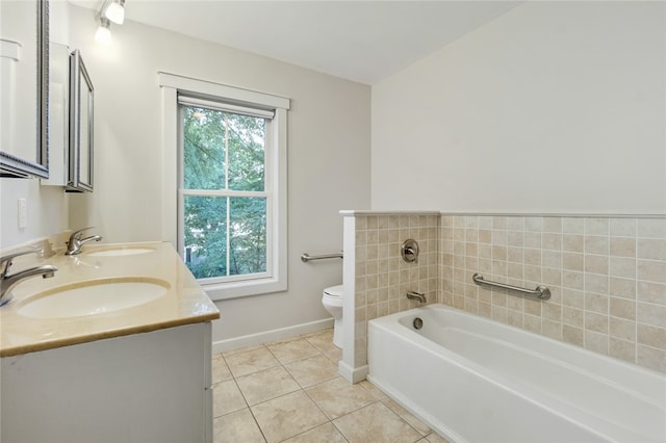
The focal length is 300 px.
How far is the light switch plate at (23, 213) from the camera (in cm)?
115.8
